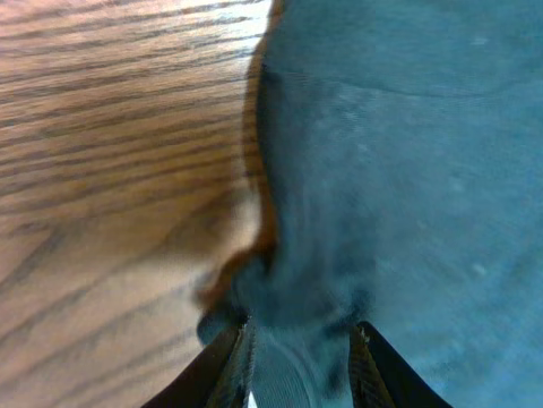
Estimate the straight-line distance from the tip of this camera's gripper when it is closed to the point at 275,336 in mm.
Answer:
31

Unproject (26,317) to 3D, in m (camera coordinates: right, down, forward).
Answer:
(-0.073, 0.034, 0.116)

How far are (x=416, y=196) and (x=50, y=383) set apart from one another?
0.434ft

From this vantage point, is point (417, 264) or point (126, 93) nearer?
point (126, 93)

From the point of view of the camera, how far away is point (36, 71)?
0.10 m

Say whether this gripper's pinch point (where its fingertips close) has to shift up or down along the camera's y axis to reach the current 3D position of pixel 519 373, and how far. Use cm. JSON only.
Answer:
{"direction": "down", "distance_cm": 3.5}

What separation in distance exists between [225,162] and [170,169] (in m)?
0.02

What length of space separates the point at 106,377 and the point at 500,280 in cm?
14.2

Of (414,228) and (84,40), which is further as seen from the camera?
(414,228)

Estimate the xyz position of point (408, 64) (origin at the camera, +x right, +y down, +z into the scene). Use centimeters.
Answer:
(4.1, -4.2, 10.6)

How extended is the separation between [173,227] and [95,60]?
4.9cm

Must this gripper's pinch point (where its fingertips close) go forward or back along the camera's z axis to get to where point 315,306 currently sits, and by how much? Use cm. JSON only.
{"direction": "forward", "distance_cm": 2.7}

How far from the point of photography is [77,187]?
10.8cm

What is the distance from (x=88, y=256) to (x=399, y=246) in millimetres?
98

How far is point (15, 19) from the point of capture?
0.10 metres

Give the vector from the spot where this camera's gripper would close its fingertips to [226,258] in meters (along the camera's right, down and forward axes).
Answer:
(-0.021, -0.017, 0.022)

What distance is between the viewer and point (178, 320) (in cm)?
12.1

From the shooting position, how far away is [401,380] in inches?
2.40

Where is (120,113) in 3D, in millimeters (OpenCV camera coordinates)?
(-41, -25, 104)

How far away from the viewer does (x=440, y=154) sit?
0.12 metres

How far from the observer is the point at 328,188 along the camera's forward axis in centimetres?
11.3

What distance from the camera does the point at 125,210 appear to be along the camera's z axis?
0.11 metres

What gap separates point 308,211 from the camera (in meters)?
0.11

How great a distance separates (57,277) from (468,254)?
0.440 ft

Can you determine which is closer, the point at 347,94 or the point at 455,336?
the point at 347,94
